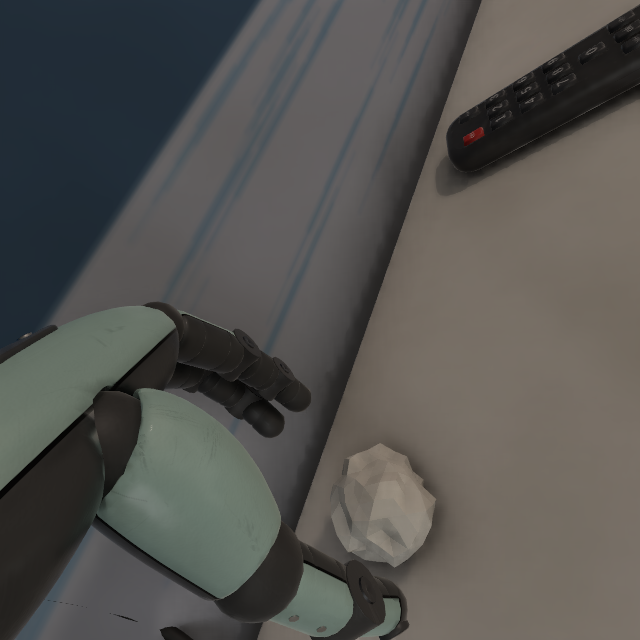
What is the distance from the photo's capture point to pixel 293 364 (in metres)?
0.246

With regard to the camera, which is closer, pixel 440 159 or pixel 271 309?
pixel 271 309

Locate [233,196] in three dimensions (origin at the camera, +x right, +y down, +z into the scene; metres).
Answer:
(-0.043, -0.062, 0.223)

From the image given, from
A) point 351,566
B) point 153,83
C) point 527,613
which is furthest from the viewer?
point 153,83

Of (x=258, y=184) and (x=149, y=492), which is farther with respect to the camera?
(x=258, y=184)

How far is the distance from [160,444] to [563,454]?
14.5cm

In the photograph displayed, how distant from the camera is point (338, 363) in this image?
271 mm

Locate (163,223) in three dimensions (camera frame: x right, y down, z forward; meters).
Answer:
(-0.069, -0.043, 0.197)

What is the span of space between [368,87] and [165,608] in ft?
1.039

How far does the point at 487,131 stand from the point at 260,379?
0.656 ft

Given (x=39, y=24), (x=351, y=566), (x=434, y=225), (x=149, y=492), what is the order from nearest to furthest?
(x=149, y=492) < (x=351, y=566) < (x=39, y=24) < (x=434, y=225)

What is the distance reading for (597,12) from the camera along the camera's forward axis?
273 millimetres

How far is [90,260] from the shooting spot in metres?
0.176

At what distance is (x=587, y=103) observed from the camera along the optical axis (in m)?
0.229

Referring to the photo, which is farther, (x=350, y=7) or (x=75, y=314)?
(x=350, y=7)

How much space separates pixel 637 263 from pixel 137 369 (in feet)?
0.618

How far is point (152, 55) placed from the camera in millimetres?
196

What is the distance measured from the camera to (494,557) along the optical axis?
15.7cm

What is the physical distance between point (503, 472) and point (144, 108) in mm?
210

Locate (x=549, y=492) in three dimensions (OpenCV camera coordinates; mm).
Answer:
(80, 60, 156)

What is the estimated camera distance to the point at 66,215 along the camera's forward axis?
17.1 centimetres

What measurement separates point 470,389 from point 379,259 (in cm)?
13.0

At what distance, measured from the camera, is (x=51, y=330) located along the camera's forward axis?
0.278 feet
